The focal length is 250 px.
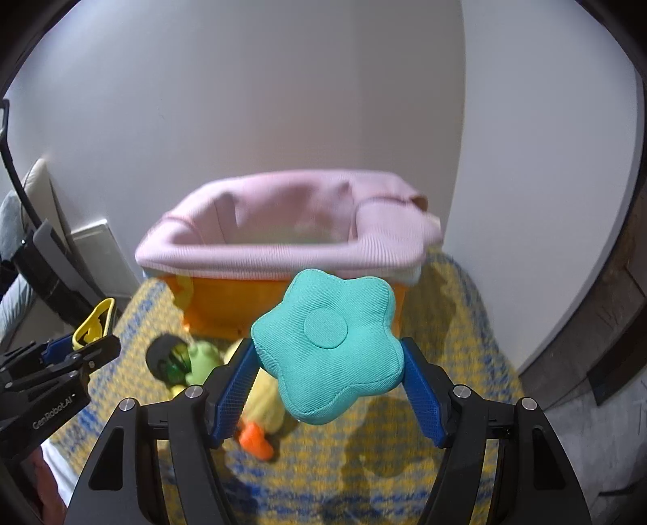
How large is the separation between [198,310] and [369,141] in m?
0.409

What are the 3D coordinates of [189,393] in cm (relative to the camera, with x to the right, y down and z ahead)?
(-4.4, 3.9, 6.7)

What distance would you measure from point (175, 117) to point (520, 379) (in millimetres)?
706

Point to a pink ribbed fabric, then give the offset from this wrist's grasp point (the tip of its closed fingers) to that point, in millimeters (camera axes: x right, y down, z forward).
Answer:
[282, 225], offset (-64, -113, 241)

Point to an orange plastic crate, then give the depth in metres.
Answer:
[226,303], 0.269 metres

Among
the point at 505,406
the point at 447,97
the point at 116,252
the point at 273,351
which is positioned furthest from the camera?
the point at 116,252

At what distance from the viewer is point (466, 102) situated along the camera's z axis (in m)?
0.304

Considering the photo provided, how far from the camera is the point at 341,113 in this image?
38.0 centimetres

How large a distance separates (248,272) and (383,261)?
0.355 feet

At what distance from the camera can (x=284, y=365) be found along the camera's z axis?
0.326ft

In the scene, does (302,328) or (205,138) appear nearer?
(302,328)

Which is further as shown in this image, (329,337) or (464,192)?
(464,192)

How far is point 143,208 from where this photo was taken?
46.4 cm

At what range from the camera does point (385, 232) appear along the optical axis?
202 millimetres

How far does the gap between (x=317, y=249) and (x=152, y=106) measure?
1.580ft

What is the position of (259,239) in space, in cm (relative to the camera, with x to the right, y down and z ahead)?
(-10.1, -5.7, 37.3)

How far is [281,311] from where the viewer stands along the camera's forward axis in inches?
4.59

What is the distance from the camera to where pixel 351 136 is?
41.0 cm

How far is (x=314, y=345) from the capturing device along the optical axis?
0.347 feet
